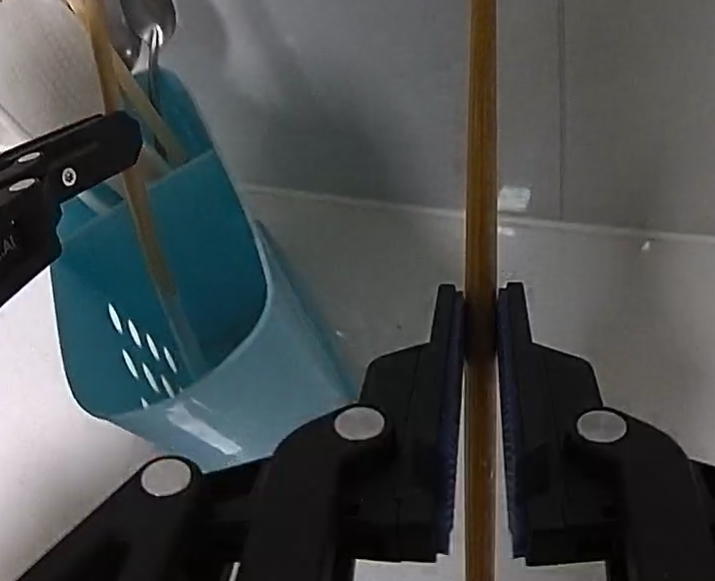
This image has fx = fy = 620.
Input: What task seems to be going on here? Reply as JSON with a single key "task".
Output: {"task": "handling thin wooden sticks at a blue utensil holder"}
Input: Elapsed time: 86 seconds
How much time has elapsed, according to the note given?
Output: The elapsed time is 86 seconds.
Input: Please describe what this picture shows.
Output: A black robot gripper holds a thin brown stick upright beside a blue utensil holder with spoons and sticks in it, while part of another black gripper reaches in from the left.
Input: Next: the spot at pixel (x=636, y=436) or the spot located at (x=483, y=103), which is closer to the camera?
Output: spot at pixel (x=636, y=436)
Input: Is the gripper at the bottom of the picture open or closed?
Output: Closed on a thin stick
